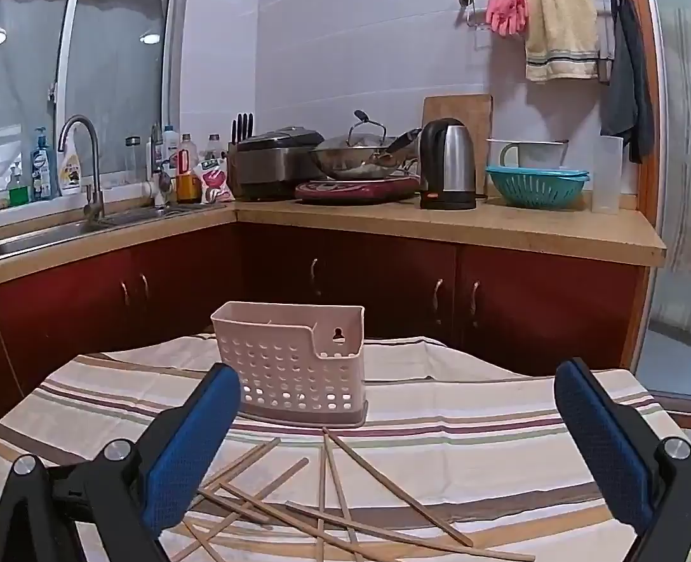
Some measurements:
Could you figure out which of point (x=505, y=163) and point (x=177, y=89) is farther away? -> point (x=177, y=89)
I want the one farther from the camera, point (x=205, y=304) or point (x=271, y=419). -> point (x=205, y=304)
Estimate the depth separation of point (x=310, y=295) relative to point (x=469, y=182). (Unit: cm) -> approx. 14.5 centimeters
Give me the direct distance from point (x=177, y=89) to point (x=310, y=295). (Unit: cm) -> approx. 116.7 centimeters
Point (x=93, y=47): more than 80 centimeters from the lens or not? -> yes
